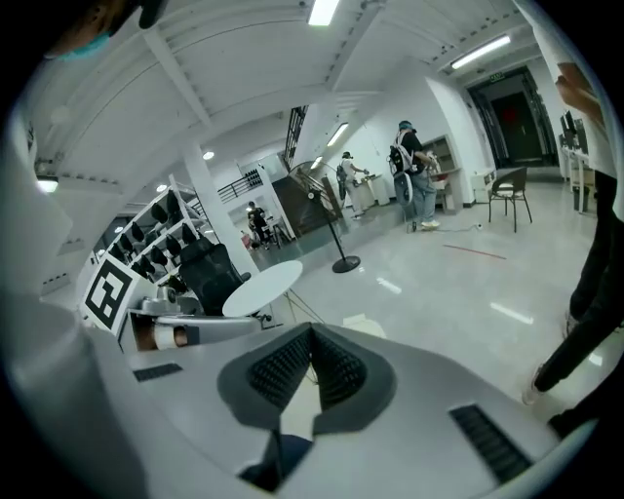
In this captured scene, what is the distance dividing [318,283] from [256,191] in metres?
6.08

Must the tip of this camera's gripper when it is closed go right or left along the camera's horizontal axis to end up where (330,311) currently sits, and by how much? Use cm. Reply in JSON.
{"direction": "right", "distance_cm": 14.2}

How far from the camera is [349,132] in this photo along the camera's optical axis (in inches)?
135.83

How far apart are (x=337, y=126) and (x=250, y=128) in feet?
13.67

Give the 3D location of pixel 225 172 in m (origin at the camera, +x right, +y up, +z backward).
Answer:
(-4.419, 3.921, -6.061)

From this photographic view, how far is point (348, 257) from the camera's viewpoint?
211.4 cm

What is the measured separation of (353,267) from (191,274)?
178.3 centimetres

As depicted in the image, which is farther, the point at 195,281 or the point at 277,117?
the point at 277,117

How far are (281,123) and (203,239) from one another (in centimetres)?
681.5

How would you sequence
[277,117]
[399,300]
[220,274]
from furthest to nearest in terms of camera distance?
1. [277,117]
2. [220,274]
3. [399,300]

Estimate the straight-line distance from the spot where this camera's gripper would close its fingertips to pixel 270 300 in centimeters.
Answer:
50.6

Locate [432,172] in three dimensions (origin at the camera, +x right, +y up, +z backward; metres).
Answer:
(2.112, 1.445, -2.060)

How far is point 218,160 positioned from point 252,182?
193.7 cm

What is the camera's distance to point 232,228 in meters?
1.90

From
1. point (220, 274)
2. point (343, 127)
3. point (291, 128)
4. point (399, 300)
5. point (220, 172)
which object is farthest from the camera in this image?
point (220, 172)

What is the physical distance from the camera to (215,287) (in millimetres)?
1210

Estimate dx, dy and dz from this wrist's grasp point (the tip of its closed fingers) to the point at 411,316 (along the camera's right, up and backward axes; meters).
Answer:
(0.684, -0.402, -0.775)

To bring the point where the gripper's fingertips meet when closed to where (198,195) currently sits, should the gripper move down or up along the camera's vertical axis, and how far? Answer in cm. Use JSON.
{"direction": "up", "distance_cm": 81.7}

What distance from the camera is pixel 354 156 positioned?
384.1 centimetres

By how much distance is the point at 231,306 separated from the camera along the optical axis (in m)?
0.66

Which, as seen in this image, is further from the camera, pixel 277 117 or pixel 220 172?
pixel 220 172

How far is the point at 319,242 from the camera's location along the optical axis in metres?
2.63

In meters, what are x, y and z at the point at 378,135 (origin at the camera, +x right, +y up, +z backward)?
(1.462, 2.689, -2.744)

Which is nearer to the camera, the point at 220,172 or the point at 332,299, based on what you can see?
the point at 332,299

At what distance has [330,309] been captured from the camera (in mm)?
1345

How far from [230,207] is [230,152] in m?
2.54

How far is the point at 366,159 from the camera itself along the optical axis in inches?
138.84
